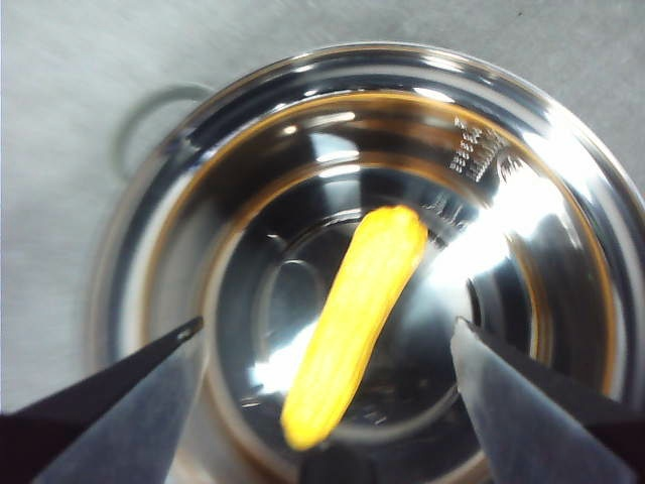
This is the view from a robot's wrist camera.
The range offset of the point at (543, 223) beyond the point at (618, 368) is 3 centimeters.
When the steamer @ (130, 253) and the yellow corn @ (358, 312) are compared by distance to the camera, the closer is the steamer.
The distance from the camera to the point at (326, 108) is 23 centimeters.
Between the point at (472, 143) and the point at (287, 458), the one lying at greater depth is the point at (287, 458).
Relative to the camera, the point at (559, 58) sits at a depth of 36 centimeters.
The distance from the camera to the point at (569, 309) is 22 centimeters.
